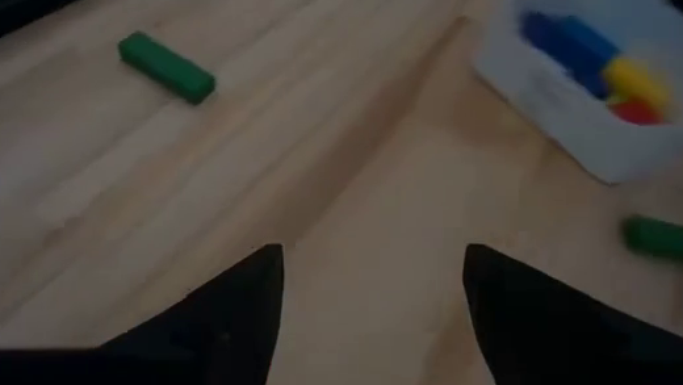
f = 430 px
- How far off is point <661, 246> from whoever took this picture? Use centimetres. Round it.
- 33 centimetres
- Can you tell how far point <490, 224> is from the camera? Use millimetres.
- 325 millimetres
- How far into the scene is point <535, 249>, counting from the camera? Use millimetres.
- 321 millimetres
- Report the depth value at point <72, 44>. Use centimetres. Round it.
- 33 centimetres
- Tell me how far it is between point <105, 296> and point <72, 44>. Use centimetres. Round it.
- 21 centimetres
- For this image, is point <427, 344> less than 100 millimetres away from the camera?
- No
